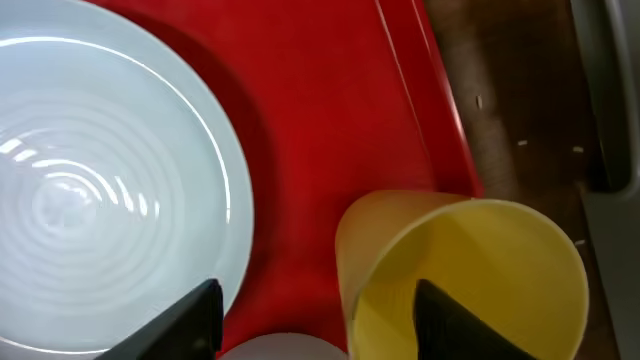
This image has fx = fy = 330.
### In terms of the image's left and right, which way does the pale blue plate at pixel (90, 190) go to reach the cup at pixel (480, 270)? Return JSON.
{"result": "right"}

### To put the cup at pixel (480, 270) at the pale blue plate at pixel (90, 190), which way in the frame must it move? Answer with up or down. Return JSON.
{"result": "up"}

